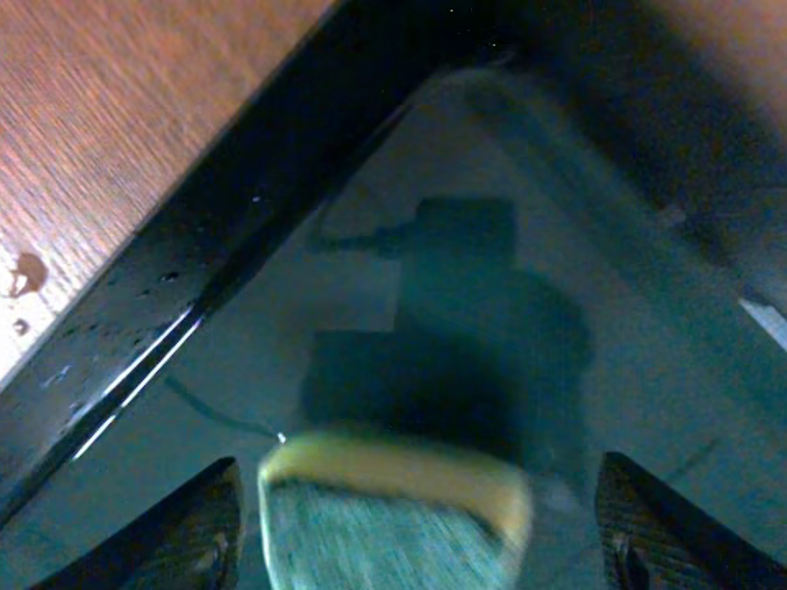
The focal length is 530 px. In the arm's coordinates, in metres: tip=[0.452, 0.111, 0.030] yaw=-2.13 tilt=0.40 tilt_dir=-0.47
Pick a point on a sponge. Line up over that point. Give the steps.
Sponge: pixel (392, 517)
Going straight down, the gripper lands at: (426, 423)
Gap right in the image ≈ -0.007 m
Gap up in the image ≈ -0.015 m
Image right, in the arm's axes = (cos(yaw), sin(yaw)) = (cos(-2.13), sin(-2.13)) = (-0.531, -0.848)
Image up, in the arm's axes = (-sin(yaw), cos(yaw)) = (0.848, -0.531)
Move = gap right * image right + gap up * image up = -0.007 * (-0.531, -0.848) + (-0.015) * (0.848, -0.531) = (-0.009, 0.014) m
New position = tip + move = (0.452, 0.111) + (-0.009, 0.014) = (0.443, 0.125) m
Distance to move = sqrt((-0.009)^2 + 0.014^2) = 0.017 m
Already lined up (within 0.02 m)? 0.017 < 0.02, so yes
